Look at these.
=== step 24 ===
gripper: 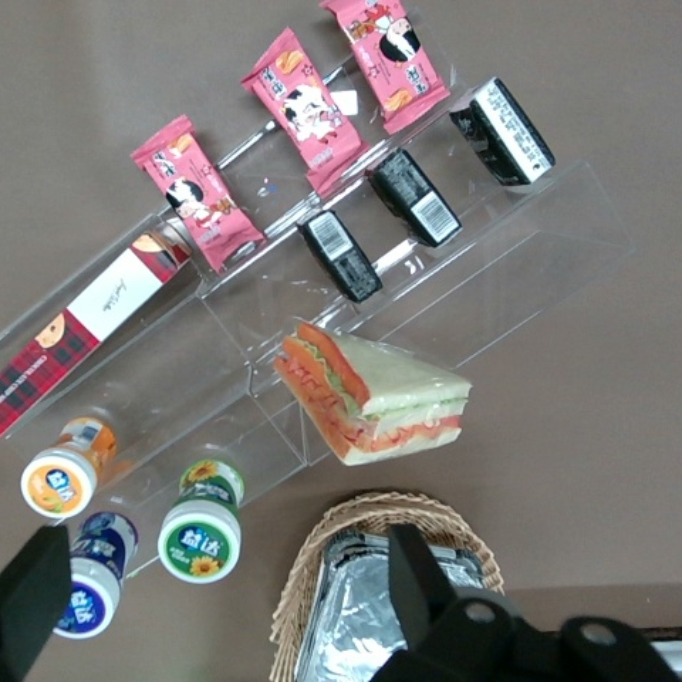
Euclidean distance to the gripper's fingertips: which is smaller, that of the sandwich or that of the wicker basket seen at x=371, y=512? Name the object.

the sandwich

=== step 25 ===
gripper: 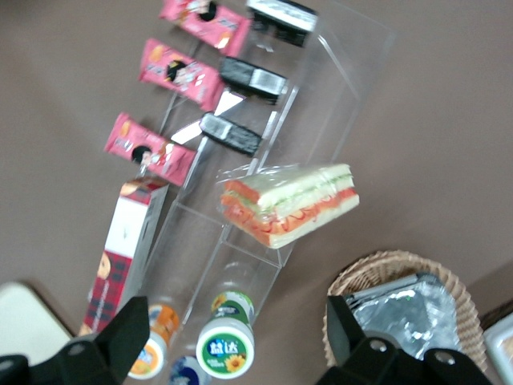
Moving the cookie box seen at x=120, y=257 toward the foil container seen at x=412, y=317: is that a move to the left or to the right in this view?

right

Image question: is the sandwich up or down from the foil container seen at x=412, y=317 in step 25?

up

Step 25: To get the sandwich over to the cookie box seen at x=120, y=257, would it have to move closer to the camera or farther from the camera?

farther

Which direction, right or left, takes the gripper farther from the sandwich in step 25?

left

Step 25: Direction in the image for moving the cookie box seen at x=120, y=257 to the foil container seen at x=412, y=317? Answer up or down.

down

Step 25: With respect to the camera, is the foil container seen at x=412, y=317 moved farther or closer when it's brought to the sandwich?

closer

